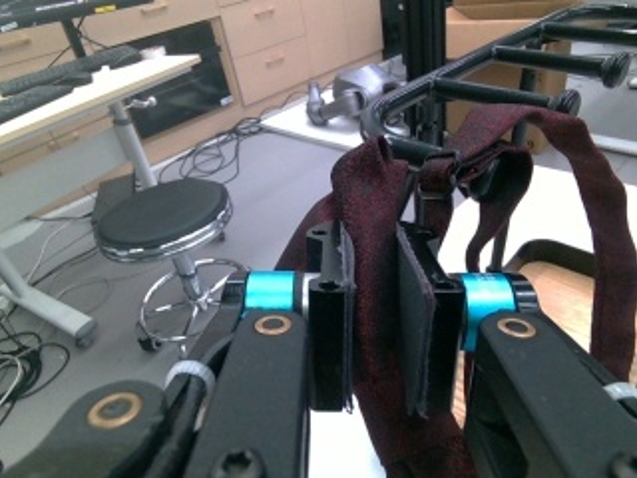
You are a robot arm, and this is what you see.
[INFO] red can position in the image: not in frame
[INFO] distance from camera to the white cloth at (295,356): no white cloth in view
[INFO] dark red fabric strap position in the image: (373,230)
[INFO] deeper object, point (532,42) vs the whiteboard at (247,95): not in this picture
